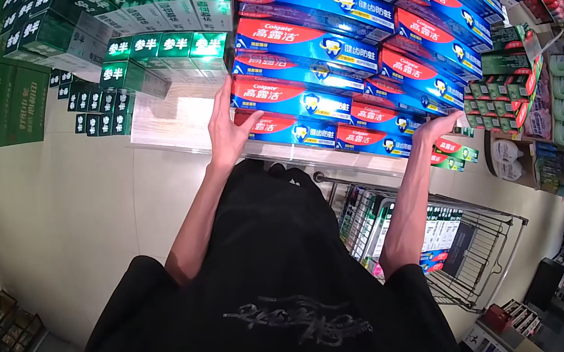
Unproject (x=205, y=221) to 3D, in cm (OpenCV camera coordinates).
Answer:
(-13.4, 7.9, 39.7)

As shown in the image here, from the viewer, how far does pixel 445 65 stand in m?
0.359

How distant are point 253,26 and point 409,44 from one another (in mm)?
294

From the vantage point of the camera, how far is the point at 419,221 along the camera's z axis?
38.7 cm

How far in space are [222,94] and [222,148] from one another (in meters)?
0.094

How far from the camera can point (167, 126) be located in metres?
0.534

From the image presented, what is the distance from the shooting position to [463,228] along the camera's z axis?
3.106 feet

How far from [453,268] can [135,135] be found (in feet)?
4.791

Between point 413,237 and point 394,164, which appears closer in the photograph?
point 413,237

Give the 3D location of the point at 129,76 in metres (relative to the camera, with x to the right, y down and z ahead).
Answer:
(-0.254, -0.165, 0.313)

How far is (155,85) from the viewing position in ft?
1.426

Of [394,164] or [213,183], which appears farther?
[394,164]

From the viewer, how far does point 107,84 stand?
287 mm

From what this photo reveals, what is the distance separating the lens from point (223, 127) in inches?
15.26

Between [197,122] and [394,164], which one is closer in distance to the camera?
[197,122]

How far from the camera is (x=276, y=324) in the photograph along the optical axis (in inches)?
8.02

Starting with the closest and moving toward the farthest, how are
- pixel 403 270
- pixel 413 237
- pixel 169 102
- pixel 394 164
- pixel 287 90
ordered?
pixel 403 270 → pixel 413 237 → pixel 287 90 → pixel 169 102 → pixel 394 164

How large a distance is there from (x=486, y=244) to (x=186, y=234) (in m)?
1.242

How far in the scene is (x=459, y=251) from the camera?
935 millimetres

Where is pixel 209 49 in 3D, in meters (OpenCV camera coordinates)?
(-0.109, -0.189, 0.313)

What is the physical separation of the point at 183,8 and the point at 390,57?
0.352 meters

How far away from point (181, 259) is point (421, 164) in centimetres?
49.1

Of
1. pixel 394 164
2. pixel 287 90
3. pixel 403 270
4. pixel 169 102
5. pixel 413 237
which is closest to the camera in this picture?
pixel 403 270
